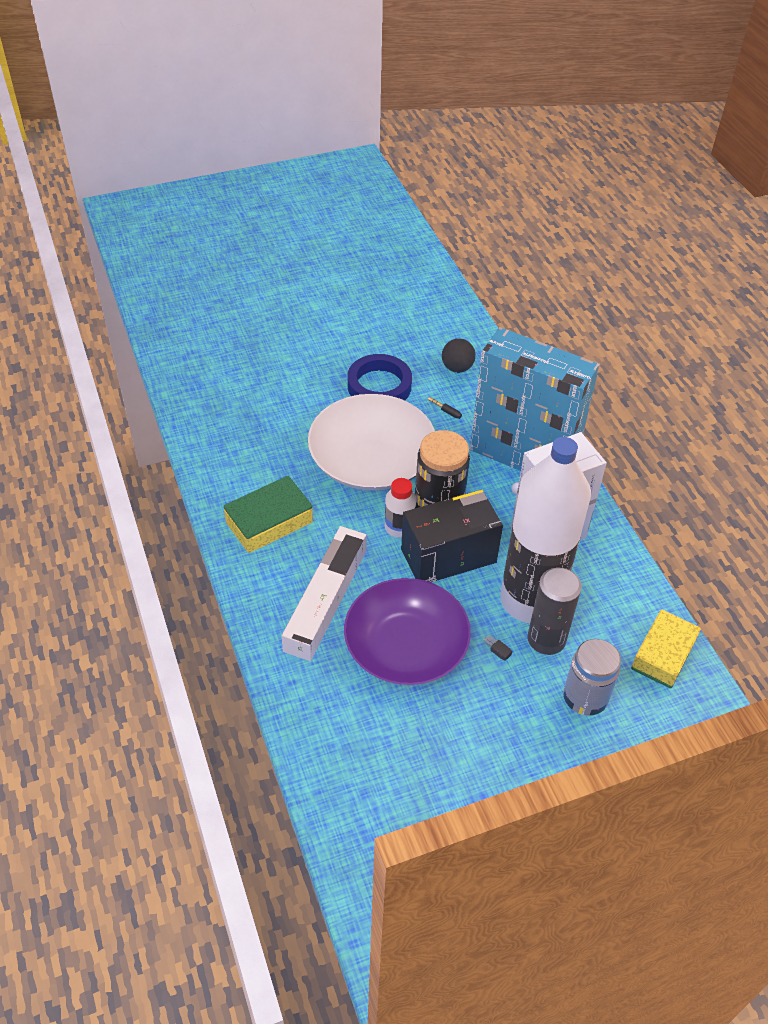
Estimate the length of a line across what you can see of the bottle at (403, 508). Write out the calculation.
Physical size ≈ 4.1 cm
Edges: (385, 508), (414, 508)
Apparent size = 414 - 385 = 29 px
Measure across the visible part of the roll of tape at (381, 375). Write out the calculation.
Physical size ≈ 10.4 cm
Edges: (348, 373), (411, 378)
Apparent size = √((411 - 348)² + (378 - 373)²) = 63 px
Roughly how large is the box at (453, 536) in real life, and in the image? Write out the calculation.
Physical size ≈ 15.0 cm
Edges: (402, 551), (501, 523)
Apparent size = √((501 - 402)² + (551 - 523)²) = 103 px
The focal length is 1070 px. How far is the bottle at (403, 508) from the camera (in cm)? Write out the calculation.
Distance from the camera = focal length × physical size / apparent size = 1070 × 4.1 / 29 = 151.3 cm
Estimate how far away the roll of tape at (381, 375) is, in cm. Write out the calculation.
Distance from the camera = focal length × physical size / apparent size = 1070 × 10.4 / 63 = 176.6 cm
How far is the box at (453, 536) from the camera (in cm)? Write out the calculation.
Distance from the camera = focal length × physical size / apparent size = 1070 × 15.0 / 103 = 155.8 cm
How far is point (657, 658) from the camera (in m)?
1.400
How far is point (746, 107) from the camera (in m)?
3.421
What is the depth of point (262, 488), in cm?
156.6
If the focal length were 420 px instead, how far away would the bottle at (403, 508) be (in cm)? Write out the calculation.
Distance from the camera = focal length × physical size / apparent size = 420 × 4.1 / 29 = 59.4 cm
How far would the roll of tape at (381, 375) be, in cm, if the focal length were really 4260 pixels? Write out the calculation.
Distance from the camera = focal length × physical size / apparent size = 4260 × 10.4 / 63 = 703.2 cm
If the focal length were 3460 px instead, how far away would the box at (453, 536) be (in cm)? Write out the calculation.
Distance from the camera = focal length × physical size / apparent size = 3460 × 15.0 / 103 = 503.9 cm
